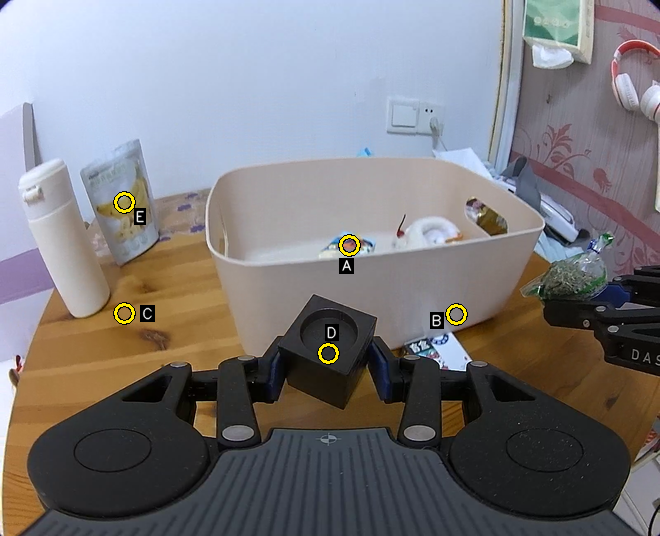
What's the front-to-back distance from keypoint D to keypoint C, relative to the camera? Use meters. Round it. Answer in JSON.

{"answer_m": 0.17}

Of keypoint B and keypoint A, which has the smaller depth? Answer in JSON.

{"answer": "keypoint B"}

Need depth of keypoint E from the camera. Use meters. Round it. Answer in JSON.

{"answer_m": 0.34}

